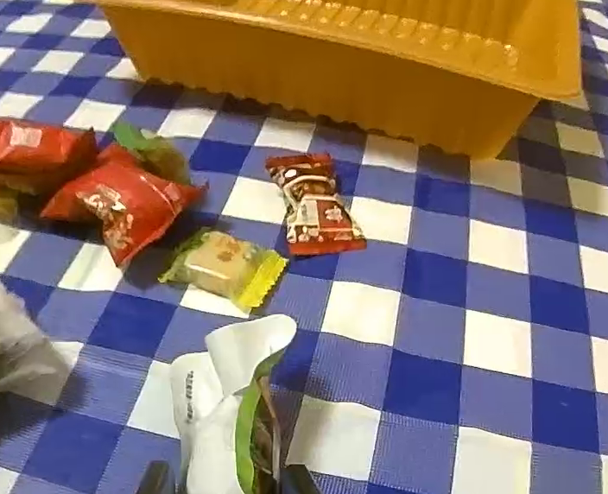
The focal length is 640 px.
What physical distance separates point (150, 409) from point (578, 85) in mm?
224

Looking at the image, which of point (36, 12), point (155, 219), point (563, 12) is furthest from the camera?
point (36, 12)

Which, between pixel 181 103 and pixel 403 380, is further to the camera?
pixel 181 103

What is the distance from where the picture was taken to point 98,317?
235 mm

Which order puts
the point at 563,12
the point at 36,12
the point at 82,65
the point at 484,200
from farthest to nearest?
the point at 36,12 → the point at 82,65 → the point at 563,12 → the point at 484,200

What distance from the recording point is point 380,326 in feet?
0.788

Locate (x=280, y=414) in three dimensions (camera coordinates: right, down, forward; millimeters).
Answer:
(-7, 55, 209)

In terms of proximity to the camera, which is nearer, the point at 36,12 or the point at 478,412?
the point at 478,412

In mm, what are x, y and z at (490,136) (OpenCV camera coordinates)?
(92, -55, 307)

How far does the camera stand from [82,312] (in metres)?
0.237

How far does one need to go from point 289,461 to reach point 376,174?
0.517ft

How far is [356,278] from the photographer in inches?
10.12

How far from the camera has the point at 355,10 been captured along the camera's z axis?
1.488 ft

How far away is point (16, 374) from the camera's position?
0.197 meters

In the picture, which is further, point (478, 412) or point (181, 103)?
point (181, 103)

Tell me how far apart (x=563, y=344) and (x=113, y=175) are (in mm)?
193

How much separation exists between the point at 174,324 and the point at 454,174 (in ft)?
0.526

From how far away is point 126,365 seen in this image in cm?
21.9

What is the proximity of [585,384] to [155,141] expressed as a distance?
200mm

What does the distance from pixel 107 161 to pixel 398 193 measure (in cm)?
13.2

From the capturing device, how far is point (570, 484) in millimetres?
194

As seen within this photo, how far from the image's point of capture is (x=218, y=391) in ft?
0.478

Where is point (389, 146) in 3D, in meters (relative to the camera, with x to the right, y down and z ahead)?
(0.044, -0.052, 0.327)
